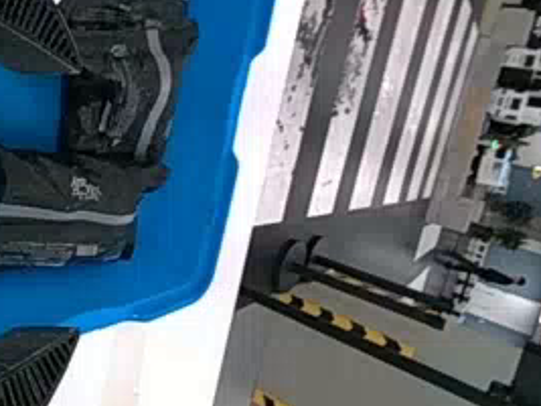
Q1. Let me know the depth of the surface at (155, 230). Use metres.
A1. The estimated depth of the surface at (155, 230) from the camera is 0.356 metres.

Q2. The surface at (207, 153) vs the grey-striped packet near (47, 210): is the first one nearer the camera? (Y/N)
A2. N

Q3. Judging from the image, how far is the grey-striped packet near (47, 210) from the surface at (86, 173)? Use metres.
A3. The distance separating the grey-striped packet near (47, 210) and the surface at (86, 173) is roughly 0.033 metres.

Q4. Is the separation between the surface at (86, 173) and the camera under 0.6 metres? (Y/N)
A4. Y

Q5. Estimate depth: the surface at (280, 57). Use metres.
A5. From the lens, the surface at (280, 57) is about 0.498 metres away.

